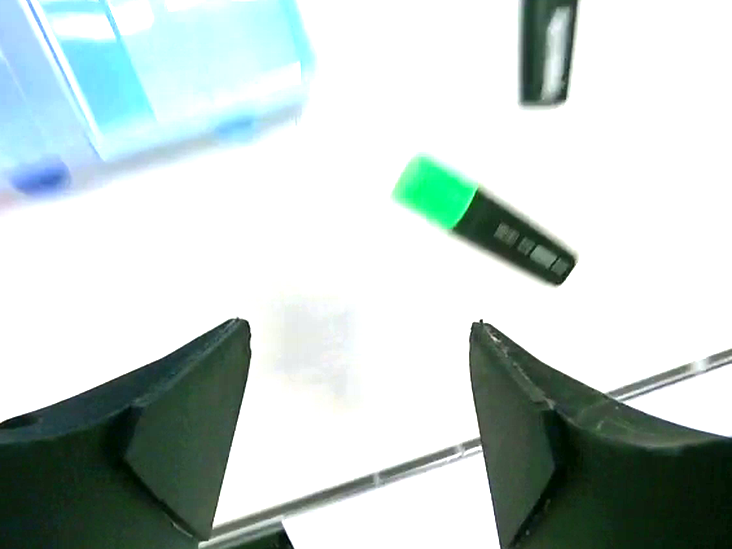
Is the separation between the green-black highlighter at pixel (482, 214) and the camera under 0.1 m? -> No
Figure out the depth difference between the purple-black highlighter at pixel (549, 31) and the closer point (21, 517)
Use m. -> About 0.162 m
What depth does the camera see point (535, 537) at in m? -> About 0.086 m
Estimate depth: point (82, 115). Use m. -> About 0.152 m
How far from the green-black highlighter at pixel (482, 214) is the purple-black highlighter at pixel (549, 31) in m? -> About 0.085 m
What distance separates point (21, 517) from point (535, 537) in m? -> About 0.076 m
